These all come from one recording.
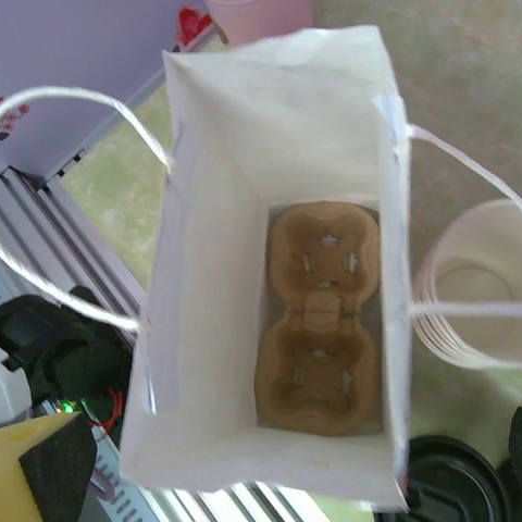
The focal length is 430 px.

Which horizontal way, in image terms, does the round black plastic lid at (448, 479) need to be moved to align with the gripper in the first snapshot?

Left

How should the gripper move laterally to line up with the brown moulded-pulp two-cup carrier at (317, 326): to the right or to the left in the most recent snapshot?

Right

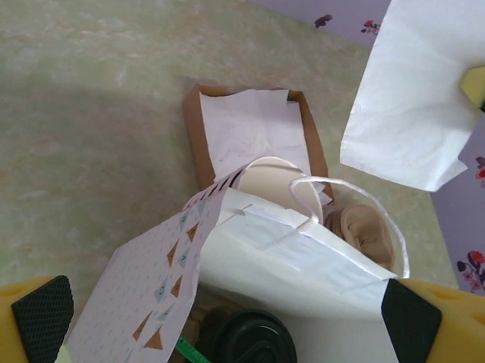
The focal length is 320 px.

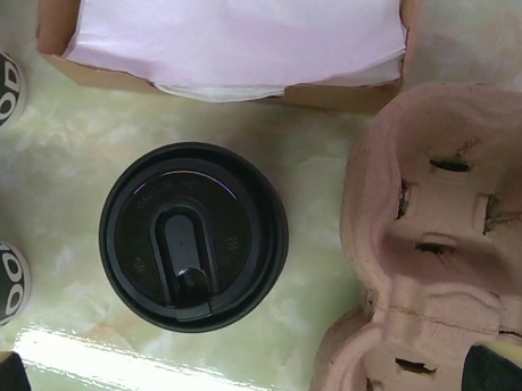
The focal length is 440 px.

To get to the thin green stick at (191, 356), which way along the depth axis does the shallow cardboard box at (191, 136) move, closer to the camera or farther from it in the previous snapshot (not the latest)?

Closer

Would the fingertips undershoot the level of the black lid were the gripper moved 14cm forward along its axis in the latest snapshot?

No

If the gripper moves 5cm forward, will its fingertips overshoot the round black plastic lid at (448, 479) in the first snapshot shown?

No

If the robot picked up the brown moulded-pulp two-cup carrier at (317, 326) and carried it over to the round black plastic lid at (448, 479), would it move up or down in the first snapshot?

Down

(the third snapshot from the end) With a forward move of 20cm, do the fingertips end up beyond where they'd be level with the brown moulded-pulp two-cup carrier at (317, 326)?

No

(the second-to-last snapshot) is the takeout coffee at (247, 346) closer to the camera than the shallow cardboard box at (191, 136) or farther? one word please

Closer

